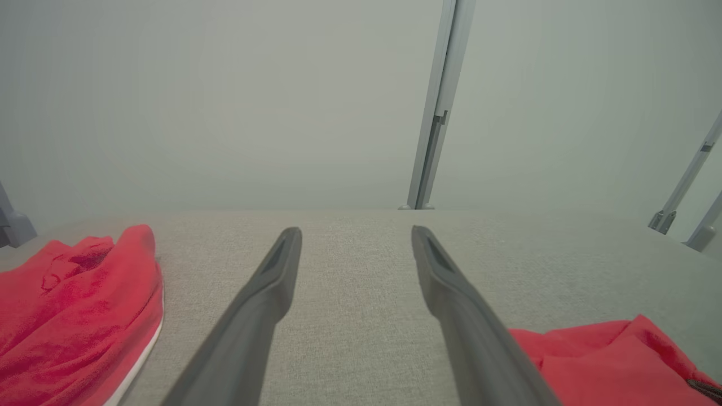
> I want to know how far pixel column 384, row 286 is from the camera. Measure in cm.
28.0cm
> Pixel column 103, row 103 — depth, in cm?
53.6cm
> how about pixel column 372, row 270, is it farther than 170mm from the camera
yes
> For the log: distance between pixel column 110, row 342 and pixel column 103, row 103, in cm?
58.5cm
